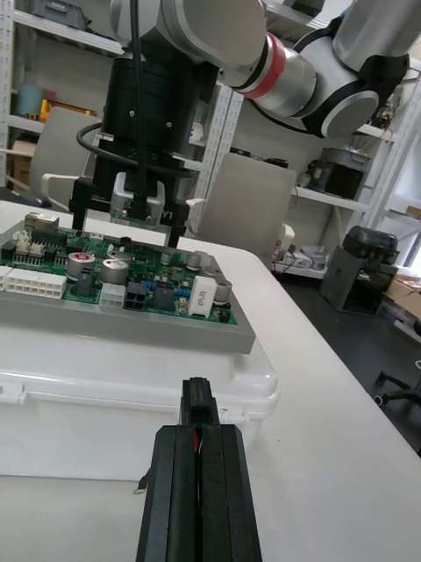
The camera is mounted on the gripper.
Along the camera's viewing axis, the small white connector near column 109, row 293 is twenty-one centimetres out.
